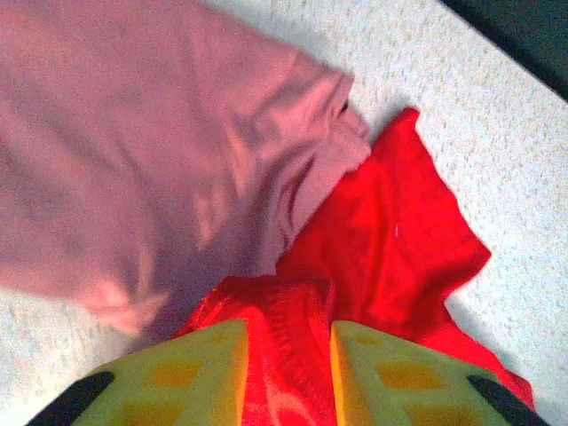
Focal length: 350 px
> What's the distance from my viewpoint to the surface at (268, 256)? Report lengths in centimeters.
Estimated at 22.7 centimeters.
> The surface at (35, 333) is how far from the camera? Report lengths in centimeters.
Maybe 21.0 centimeters.
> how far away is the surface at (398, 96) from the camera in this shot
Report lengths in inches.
It's about 12.0 inches away.
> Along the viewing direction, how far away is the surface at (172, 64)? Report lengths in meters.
It's 0.208 meters away.
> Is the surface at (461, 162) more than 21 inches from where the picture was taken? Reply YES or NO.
NO.
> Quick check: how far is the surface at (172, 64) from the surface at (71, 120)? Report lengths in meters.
I get 0.066 meters.
